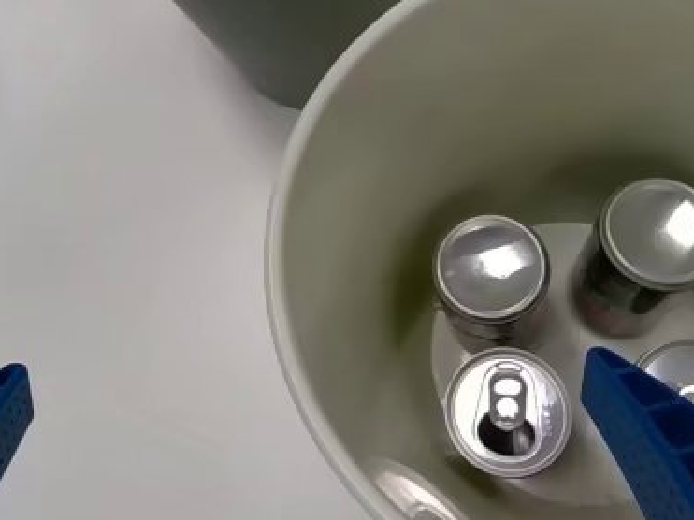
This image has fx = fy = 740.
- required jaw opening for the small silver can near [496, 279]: 2 inches
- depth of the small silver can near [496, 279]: 14 inches
